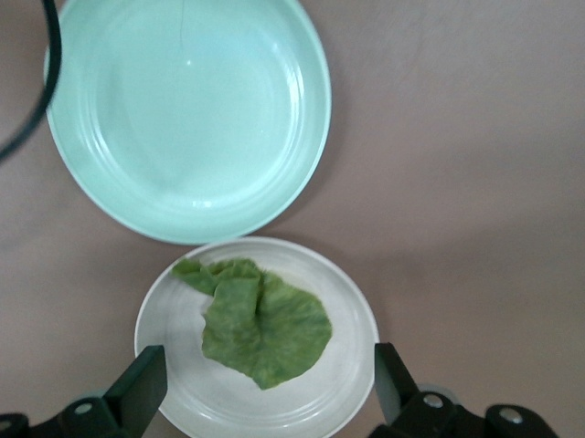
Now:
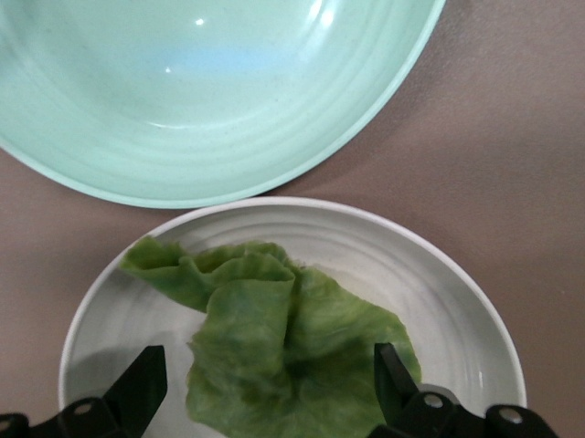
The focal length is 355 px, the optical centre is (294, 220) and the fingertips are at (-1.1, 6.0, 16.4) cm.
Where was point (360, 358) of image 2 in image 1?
[296, 318]
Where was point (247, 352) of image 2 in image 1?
[236, 316]
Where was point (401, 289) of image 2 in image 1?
[318, 281]
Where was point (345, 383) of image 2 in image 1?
[288, 332]
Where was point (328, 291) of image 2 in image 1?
[277, 283]
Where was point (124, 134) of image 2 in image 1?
[167, 203]
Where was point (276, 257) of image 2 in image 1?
[250, 266]
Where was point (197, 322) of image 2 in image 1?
[209, 301]
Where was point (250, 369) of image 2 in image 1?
[238, 325]
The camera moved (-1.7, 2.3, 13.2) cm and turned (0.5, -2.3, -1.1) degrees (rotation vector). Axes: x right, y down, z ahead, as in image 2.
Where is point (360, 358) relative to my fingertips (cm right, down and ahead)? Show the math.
In image 1: (296, 318)
Lens distortion: small
Corrected for the turn = (296, 318) rotated by (-0.5, 2.3, 1.1) degrees = (308, 322)
Parallax in x = 308 - 360 = -52 px
Pixels from centre = 308 - 294 = 14 px
Depth = (focal length × move right - pixels from centre × move ahead) / parallax = (355 × (-1.7) - 14 × 13.2) / (-52) = (-603.5 - 184.8) / (-52) = -788.3 / (-52) = 15.2 cm
Right of the camera = (x - centre x) × depth / focal length = (360 - 294) × 15.2 / 355 = 2.8 cm
Down from the camera = (y - centre y) × depth / focal length = (358 - 220) × 15.2 / 355 = 5.9 cm
Offset = (right, down, depth) - fingertips = (2.8, 5.9, 15.2) - (-1.1, 6.0, 16.4) = (3.9, -0.1, -1.2) cm
If I closed now, would that point be between the fingertips? maybe
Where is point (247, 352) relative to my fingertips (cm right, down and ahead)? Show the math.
In image 1: (236, 316)
Lens distortion: small
Corrected for the turn = (236, 316) rotated by (-0.5, 2.3, 1.1) degrees = (249, 318)
Parallax in y = 318 - 352 = -34 px
Pixels from centre = 318 - 220 = 98 px
Depth = (focal length × move down - pixels from centre × move ahead) / parallax = (355 × 2.3 - 98 × 13.2) / (-34) = (816.5 - 1293.6) / (-34) = -477.1 / (-34) = 14.0 cm
Right of the camera = (x - centre x) × depth / focal length = (247 - 294) × 14.0 / 355 = -1.9 cm
Down from the camera = (y - centre y) × depth / focal length = (352 - 220) × 14.0 / 355 = 5.2 cm
Offset = (right, down, depth) - fingertips = (-1.9, 5.2, 14.0) - (-1.1, 6.0, 16.4) = (-0.8, -0.8, -2.4) cm
If I closed now, would that point be between the fingertips? maybe
